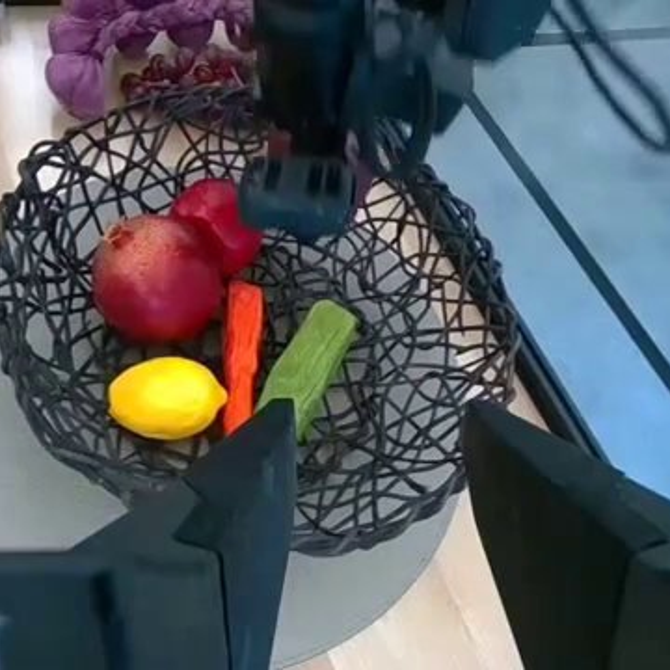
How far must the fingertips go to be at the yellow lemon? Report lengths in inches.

about 10.4 inches

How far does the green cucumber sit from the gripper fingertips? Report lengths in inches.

about 11.3 inches

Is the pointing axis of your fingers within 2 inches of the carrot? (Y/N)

N

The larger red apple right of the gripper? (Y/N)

N

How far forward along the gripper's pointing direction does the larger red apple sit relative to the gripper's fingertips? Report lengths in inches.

about 10.1 inches

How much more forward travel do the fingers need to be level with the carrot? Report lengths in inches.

about 10.8 inches

